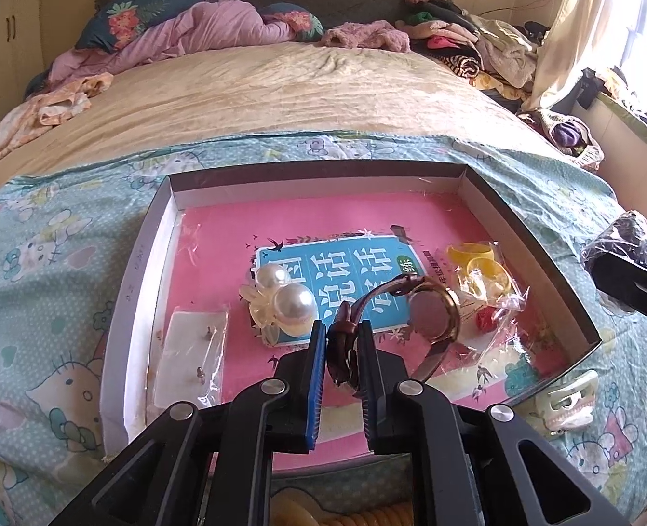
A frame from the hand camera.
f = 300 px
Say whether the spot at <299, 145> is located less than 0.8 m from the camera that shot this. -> Yes.
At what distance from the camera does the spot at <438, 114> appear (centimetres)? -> 51.5 cm.
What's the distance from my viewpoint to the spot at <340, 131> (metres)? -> 0.367 m.
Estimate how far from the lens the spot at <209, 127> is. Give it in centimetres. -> 38.1 cm.
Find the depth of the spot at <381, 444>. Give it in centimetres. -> 6.0 cm.
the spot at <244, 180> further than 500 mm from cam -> No.
